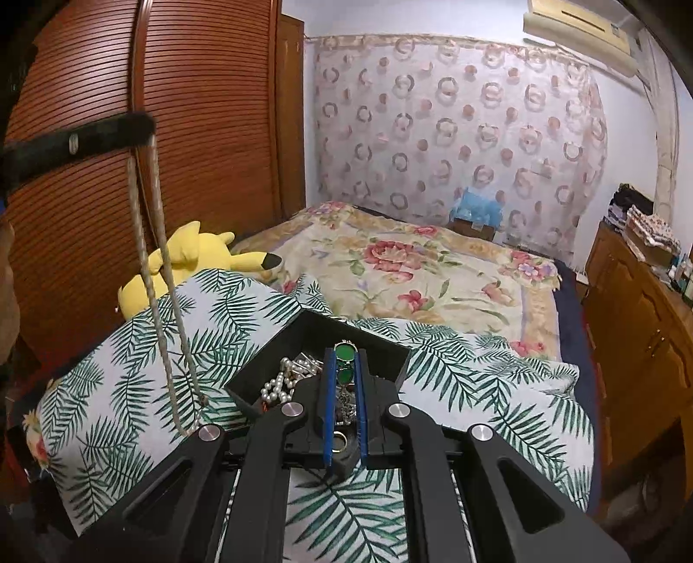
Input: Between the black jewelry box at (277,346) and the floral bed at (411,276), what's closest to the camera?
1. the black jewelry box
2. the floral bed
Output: 1. the black jewelry box
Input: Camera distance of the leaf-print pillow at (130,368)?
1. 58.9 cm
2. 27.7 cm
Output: 2. 27.7 cm
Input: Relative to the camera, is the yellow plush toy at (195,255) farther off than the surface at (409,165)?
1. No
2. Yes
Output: 1. No
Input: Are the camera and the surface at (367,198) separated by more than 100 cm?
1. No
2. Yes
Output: 2. Yes
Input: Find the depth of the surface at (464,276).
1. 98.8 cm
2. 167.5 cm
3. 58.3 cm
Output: 1. 98.8 cm
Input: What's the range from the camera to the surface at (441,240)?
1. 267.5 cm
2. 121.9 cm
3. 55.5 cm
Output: 2. 121.9 cm
